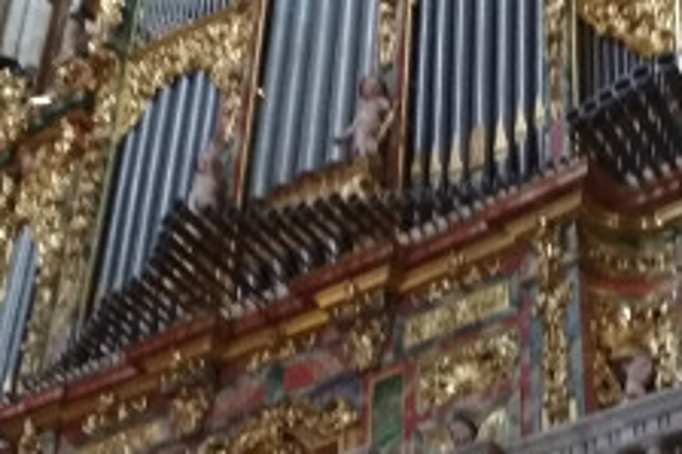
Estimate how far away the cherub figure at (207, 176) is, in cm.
1003.1
